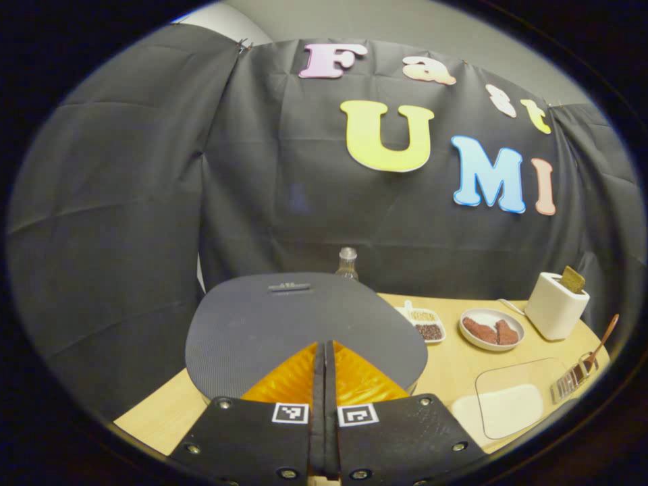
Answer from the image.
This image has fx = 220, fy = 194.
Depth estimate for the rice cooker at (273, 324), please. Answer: About 7.2 inches.
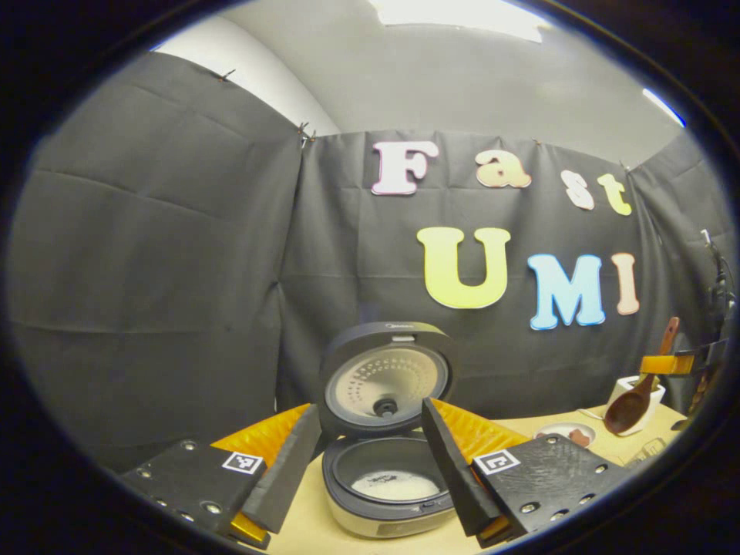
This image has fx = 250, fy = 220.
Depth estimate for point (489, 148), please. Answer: About 36.2 inches.
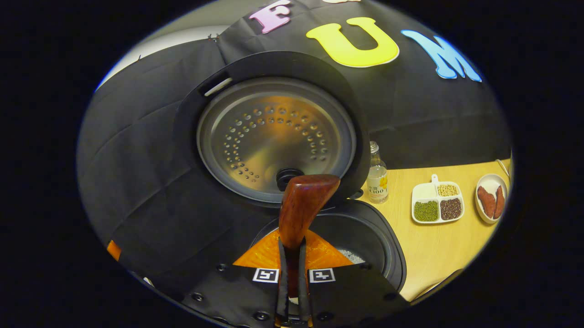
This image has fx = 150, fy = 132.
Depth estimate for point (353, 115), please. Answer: About 5.1 inches.
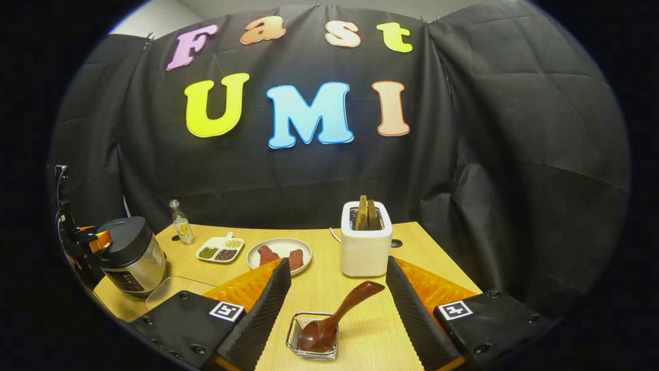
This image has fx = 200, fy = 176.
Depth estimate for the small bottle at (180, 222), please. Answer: About 22.2 inches.
